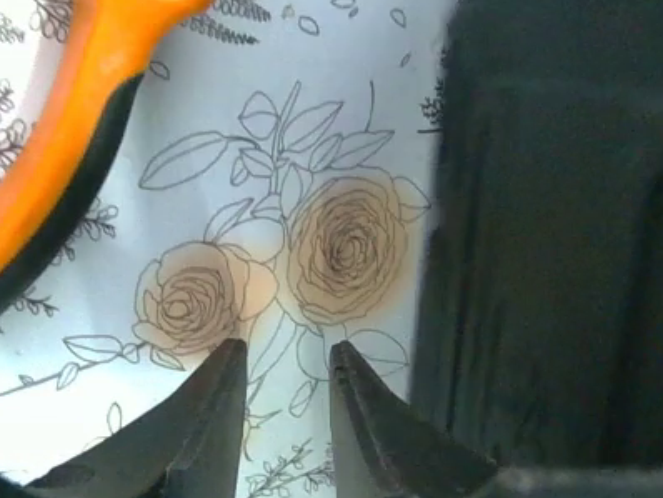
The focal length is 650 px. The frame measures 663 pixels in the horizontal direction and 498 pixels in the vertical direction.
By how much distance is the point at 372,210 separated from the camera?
16.2 cm

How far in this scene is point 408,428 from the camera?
0.092 meters

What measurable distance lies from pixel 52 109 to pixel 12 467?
0.239 ft

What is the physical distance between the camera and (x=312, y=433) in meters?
0.172

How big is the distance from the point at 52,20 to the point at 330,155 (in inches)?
2.57

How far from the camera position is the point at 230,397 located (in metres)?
0.114

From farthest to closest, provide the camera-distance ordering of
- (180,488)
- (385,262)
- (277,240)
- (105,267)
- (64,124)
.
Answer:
(385,262), (277,240), (105,267), (64,124), (180,488)

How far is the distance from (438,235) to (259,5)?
3.11 inches

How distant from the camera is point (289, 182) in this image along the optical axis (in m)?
0.146

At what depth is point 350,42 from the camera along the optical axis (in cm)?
14.5

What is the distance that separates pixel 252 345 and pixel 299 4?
76mm

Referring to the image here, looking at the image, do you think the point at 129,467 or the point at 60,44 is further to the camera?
the point at 60,44

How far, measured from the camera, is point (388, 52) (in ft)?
0.498

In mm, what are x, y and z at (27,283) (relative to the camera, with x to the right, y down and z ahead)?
(-52, 6, 108)

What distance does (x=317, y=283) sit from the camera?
0.158 meters

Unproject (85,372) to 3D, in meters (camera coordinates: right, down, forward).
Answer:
(-0.050, 0.025, 0.129)

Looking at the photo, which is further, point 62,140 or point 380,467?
point 62,140

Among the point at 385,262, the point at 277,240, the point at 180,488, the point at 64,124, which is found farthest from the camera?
the point at 385,262

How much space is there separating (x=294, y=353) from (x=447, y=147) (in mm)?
66

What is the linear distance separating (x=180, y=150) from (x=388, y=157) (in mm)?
55

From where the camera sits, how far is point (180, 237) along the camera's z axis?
0.133m

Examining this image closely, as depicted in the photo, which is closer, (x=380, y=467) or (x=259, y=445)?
(x=380, y=467)

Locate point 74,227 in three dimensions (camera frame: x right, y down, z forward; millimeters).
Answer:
(-44, -4, 109)
